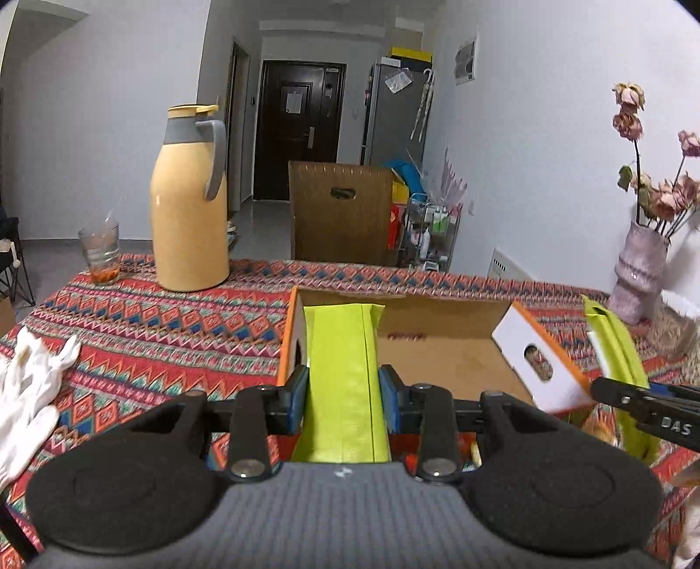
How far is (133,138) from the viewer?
2.134 metres

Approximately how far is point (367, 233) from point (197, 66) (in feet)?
7.056

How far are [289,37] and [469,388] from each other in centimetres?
496.8

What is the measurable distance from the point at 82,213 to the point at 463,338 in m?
3.411

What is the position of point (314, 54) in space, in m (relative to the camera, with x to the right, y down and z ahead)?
(-0.434, -3.363, 3.709)

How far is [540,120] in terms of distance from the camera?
1120 millimetres

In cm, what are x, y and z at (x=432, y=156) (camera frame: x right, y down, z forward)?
(75.7, -118.3, 259.4)

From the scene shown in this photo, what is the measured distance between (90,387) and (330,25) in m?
4.793

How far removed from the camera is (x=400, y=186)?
8.517 feet

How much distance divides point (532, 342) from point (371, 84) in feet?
9.769

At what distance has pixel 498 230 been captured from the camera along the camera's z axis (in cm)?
154.6

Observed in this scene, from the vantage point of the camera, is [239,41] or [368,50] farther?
[368,50]

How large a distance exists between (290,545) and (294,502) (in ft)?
0.035

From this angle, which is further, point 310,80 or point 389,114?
point 310,80

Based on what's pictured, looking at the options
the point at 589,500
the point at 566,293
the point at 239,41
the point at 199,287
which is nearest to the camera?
the point at 589,500

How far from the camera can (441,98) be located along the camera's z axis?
235.0 cm

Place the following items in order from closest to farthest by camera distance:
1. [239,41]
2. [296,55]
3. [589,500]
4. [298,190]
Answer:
[589,500]
[298,190]
[239,41]
[296,55]

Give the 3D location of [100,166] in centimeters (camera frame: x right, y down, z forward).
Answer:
(-221.8, -114.2, 218.4)

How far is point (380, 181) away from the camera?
1.183 meters

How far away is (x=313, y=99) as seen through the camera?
4077 millimetres

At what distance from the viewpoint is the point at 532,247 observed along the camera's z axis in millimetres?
1255

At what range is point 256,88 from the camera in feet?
12.527

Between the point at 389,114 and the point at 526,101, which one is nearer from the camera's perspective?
the point at 526,101
